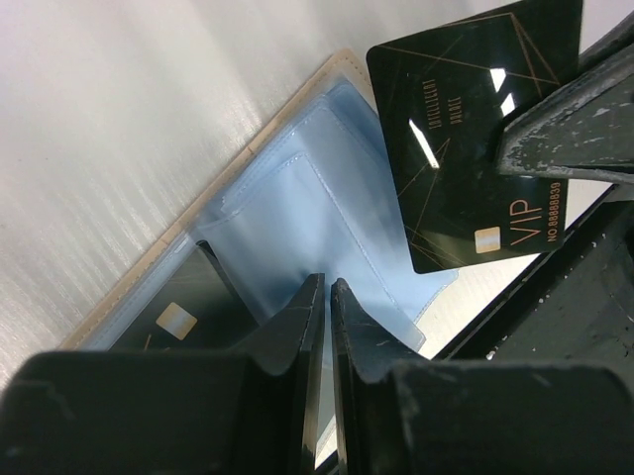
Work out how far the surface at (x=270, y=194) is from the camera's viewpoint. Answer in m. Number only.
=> 0.140
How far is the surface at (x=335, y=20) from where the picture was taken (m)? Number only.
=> 0.152
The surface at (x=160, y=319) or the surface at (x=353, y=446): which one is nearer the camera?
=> surface at (x=353, y=446)
